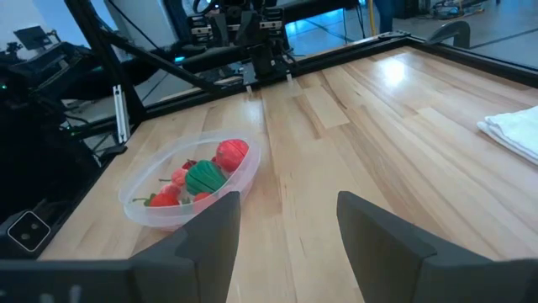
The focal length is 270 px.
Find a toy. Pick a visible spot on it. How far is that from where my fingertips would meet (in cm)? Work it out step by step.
Where the fingertips would meet: at (293, 199), depth: about 10.9 cm
Toy: at (232, 150), depth: about 35.9 cm
Forward = object depth - fingertip depth = 35.9 - 10.9 = 25.0 cm
Right of the fingertips: about -5.6 cm
Down from the fingertips: about -2.2 cm
Distance = sqrt(forward^2 + right^2 + down^2) = sqrt(25.0^2 + (-5.6)^2 + (-2.2)^2) = 25.7 cm
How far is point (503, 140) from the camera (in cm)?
30.3
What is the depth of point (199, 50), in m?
1.01
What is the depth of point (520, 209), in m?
0.23
